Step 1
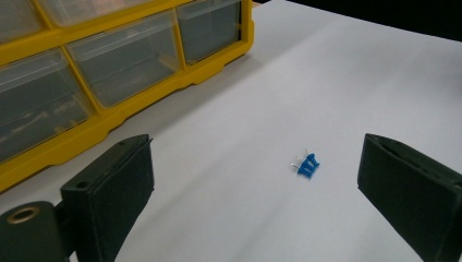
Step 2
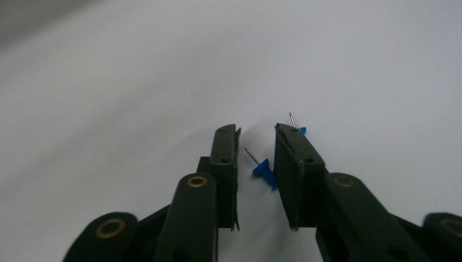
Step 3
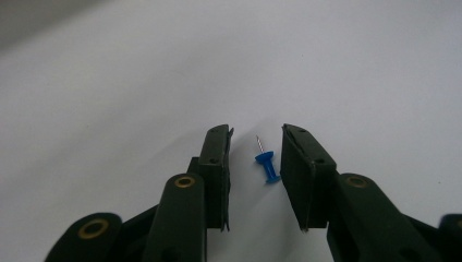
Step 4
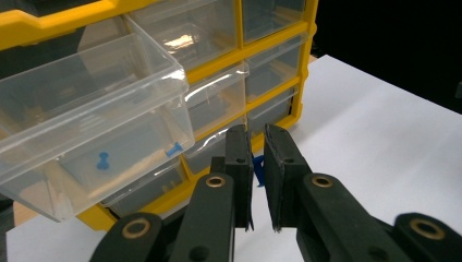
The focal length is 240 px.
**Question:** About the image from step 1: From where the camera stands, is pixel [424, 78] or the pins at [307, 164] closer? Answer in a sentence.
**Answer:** Looking at pixel [424, 78] and the pins at [307, 164], what sits nearer the lens is the pins at [307, 164].

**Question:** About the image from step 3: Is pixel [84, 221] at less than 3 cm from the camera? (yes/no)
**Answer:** No.

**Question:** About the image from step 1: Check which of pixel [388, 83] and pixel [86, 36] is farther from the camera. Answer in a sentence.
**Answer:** Of pixel [388, 83] and pixel [86, 36], the more distant from the viewpoint is pixel [388, 83].

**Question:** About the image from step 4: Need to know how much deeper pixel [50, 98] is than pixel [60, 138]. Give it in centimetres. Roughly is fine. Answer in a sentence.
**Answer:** Along the optical axis, pixel [50, 98] is offset behind pixel [60, 138] by 7 cm.

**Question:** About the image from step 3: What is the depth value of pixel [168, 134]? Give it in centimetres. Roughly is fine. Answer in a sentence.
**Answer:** The camera depth at pixel [168, 134] is 12 cm.

